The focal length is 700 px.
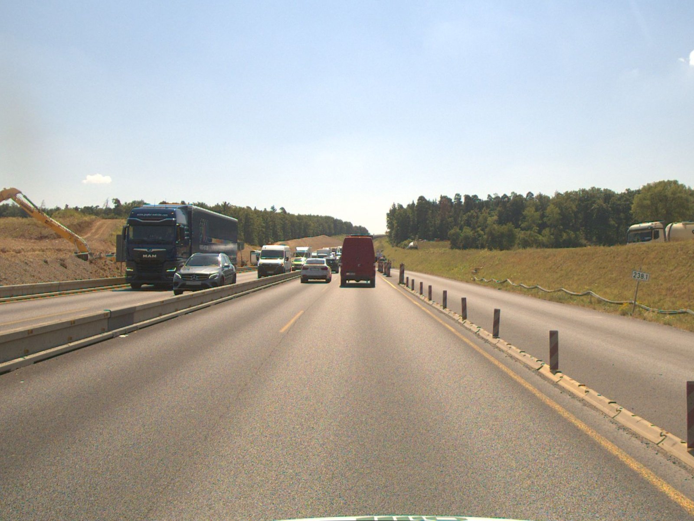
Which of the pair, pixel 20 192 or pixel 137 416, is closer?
pixel 137 416

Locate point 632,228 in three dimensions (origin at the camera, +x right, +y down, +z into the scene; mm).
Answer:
(25125, -2663, 60721)

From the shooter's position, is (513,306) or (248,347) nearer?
(248,347)

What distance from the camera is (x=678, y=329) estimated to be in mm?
15888

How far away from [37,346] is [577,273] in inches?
1306

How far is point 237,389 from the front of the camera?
835cm

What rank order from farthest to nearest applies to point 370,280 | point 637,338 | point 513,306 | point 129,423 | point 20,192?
point 20,192
point 370,280
point 513,306
point 637,338
point 129,423

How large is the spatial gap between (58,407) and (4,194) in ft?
239

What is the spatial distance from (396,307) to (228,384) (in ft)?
46.8

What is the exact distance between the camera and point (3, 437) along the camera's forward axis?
6084mm

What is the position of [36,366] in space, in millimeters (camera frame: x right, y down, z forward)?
(-4304, 1397, 9892)

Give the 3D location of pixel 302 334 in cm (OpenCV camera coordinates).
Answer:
(-88, 141, 1402)

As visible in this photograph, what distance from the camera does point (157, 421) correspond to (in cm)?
660

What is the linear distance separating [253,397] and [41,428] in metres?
2.22

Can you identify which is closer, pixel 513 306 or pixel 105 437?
pixel 105 437

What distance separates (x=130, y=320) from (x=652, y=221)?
182ft

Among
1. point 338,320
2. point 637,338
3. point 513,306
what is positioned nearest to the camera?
point 637,338

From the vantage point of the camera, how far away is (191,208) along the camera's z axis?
36405mm

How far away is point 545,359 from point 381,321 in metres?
6.98

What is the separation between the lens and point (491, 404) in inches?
294

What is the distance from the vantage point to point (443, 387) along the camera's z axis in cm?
837

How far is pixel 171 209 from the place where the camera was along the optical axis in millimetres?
35505

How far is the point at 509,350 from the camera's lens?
38.6 feet
